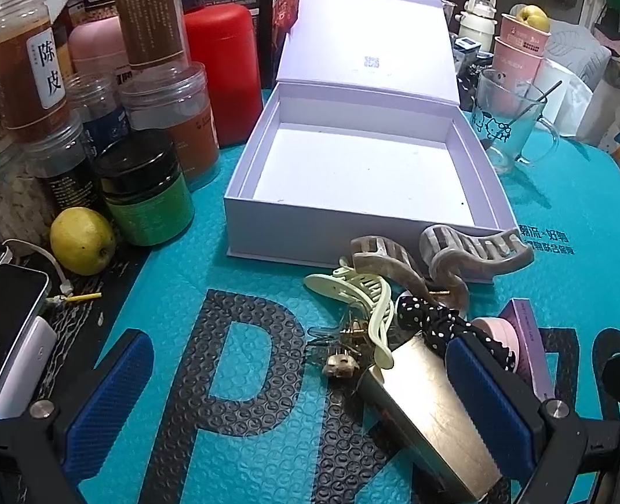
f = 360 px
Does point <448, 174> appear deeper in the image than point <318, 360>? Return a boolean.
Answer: True
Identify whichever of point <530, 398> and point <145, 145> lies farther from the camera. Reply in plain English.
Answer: That would be point <145, 145>.
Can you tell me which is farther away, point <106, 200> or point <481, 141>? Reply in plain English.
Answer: It's point <481, 141>.
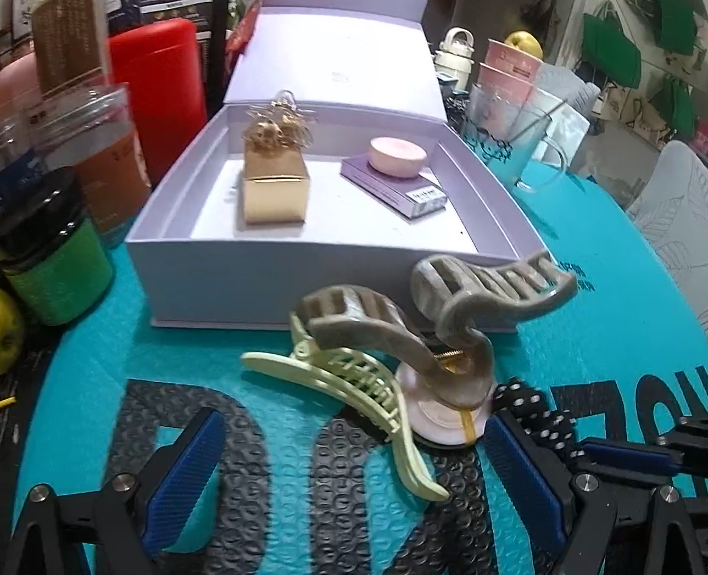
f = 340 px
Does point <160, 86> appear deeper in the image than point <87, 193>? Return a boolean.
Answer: True
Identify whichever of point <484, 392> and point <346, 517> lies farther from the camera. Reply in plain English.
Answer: That would be point <484, 392>.
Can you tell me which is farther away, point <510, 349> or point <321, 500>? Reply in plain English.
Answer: It's point <510, 349>.
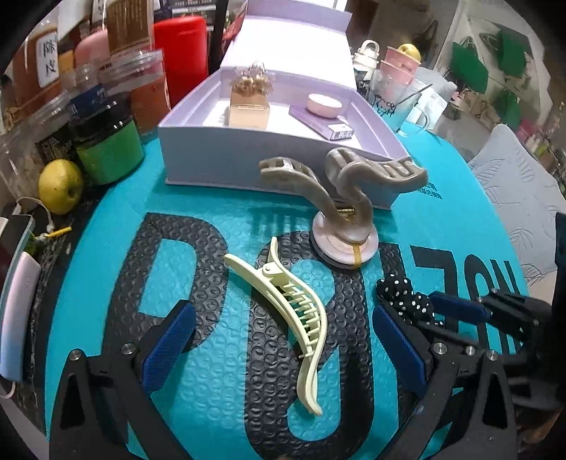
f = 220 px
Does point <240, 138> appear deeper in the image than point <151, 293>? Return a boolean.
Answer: True
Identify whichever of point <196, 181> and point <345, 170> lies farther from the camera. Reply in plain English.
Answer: That would be point <196, 181>.
